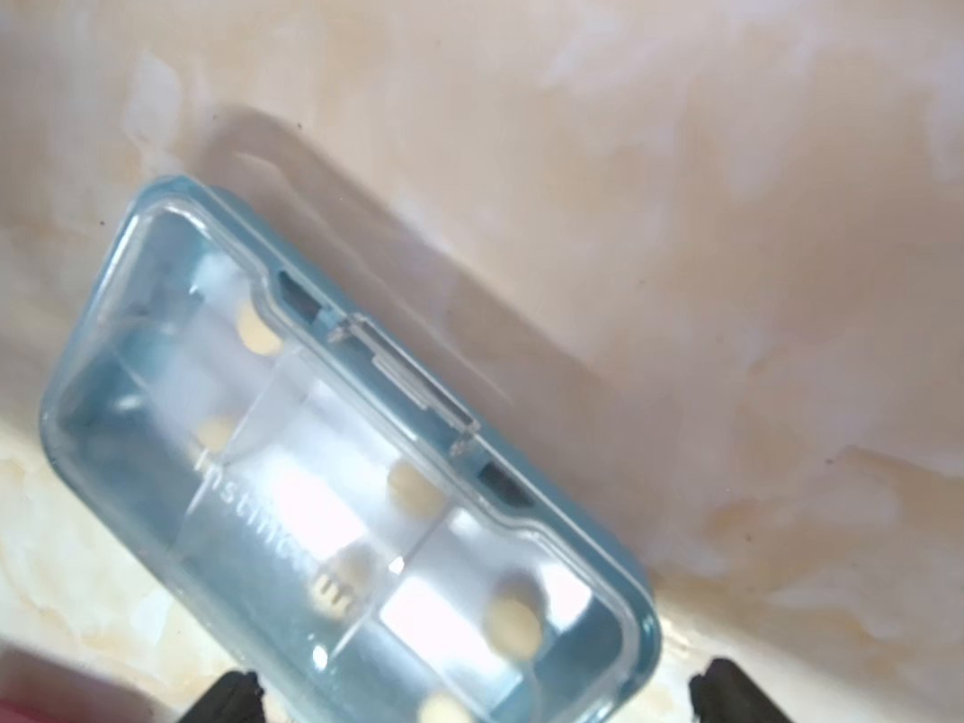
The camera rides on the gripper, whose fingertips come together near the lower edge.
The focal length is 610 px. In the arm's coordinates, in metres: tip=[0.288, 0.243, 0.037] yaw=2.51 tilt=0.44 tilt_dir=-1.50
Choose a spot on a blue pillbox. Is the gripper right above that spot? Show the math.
Blue pillbox: pixel (346, 511)
Spot straight below the gripper: (527, 615)
Offset right in the image ≈ -0.040 m
Offset up in the image ≈ 0.016 m
Image right, in the arm's axes = (cos(yaw), sin(yaw)) = (cos(2.51), sin(2.51)) = (-0.807, 0.590)
Image up, in the arm's axes = (-sin(yaw), cos(yaw)) = (-0.590, -0.807)
Move = offset right · image right + offset up · image up = -0.040 · (-0.807, 0.590) + 0.016 · (-0.590, -0.807) = (0.023, -0.037) m
New position = tip + move = (0.288, 0.243) + (0.023, -0.037) = (0.311, 0.206) m
Length of the move = √(0.023² + (-0.037)²) = 0.044 m
Lined up (within 0.02 m)? 0.044 ≥ 0.02, so no
